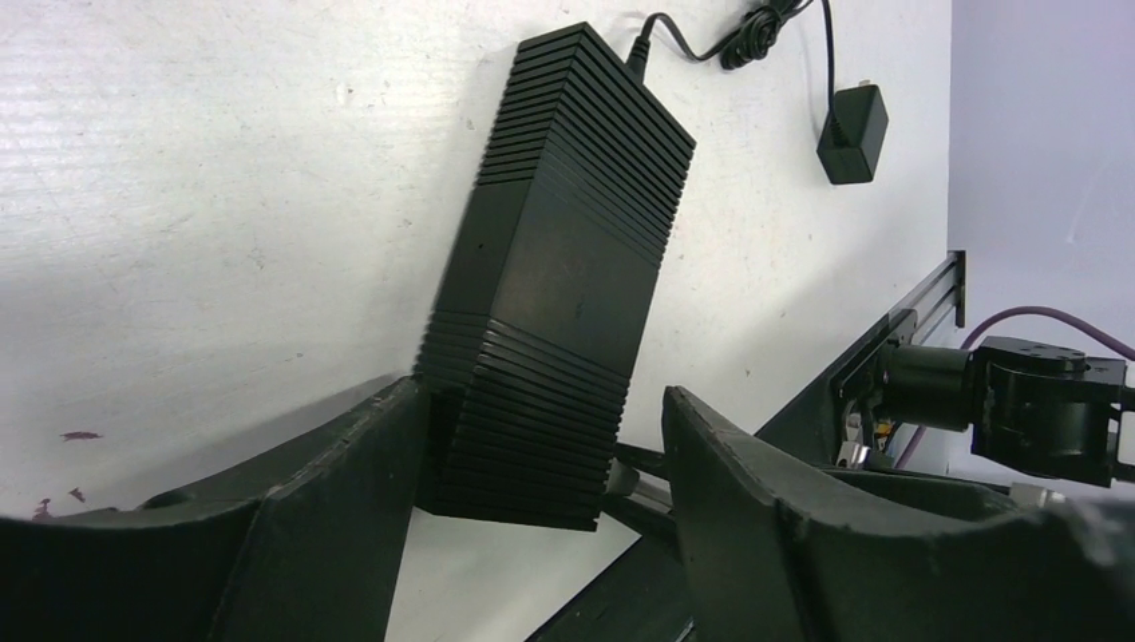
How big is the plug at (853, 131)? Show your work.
Real size ≈ 5.9 cm
Endpoints: (839, 184), (866, 85)
Apparent size = √((866 - 839)² + (184 - 85)²) = 103 px
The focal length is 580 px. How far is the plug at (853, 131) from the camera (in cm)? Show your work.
Depth = focal length · real size / apparent size = 580 · 5.9 / 103 = 33.2 cm
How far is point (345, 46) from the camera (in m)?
0.141
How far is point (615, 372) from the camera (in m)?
0.185
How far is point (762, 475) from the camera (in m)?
0.086
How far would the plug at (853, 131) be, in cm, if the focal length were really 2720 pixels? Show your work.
Depth = focal length · real size / apparent size = 2720 · 5.9 / 103 = 155.8 cm
